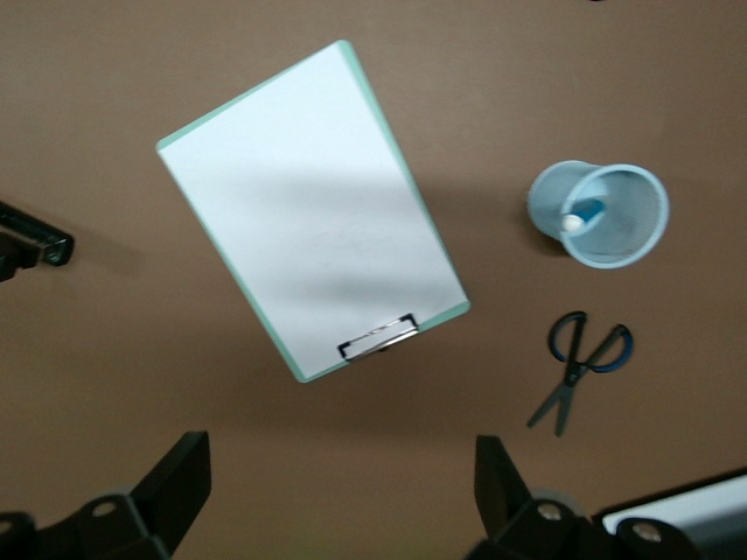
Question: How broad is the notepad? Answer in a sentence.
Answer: I'd estimate 22.2 cm.

